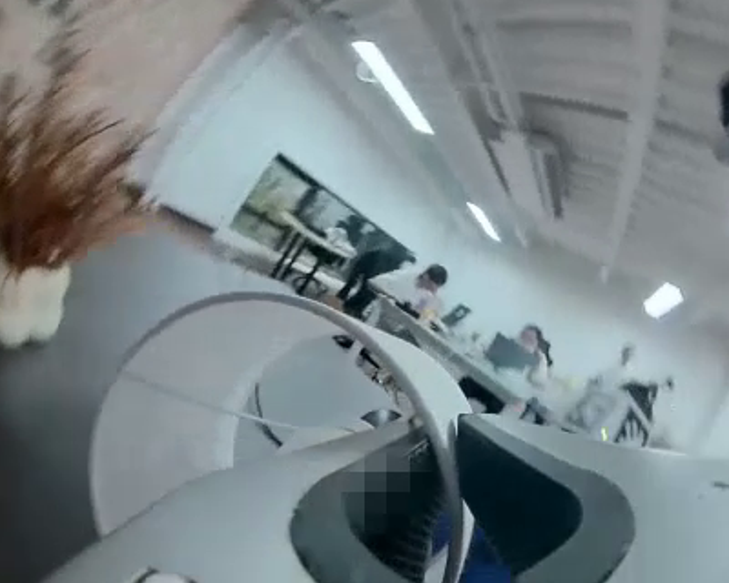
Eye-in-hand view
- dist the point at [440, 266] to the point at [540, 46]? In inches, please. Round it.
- 79 in.
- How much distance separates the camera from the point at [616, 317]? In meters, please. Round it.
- 3.05 m.
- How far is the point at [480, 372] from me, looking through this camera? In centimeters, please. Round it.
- 139 cm.
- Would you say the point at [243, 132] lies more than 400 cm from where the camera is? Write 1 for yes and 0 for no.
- 0
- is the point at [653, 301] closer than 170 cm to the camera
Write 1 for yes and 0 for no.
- 0
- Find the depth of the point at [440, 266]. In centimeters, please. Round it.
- 221 cm.
